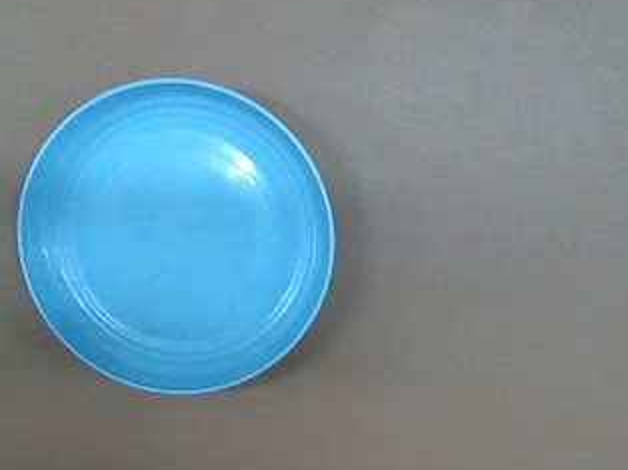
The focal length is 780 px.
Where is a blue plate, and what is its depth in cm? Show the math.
Pixel: (175, 215)
Endpoints: (19, 236), (333, 236)
Apparent size = 333 − 19 = 314 px
True size ≈ 19.6 cm
Distance = focal length × true size ÷ apparent size = 780 × 19.6 ÷ 314 = 48.7 cm
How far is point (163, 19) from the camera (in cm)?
48.0
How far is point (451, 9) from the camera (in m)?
0.474
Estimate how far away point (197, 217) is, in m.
0.497
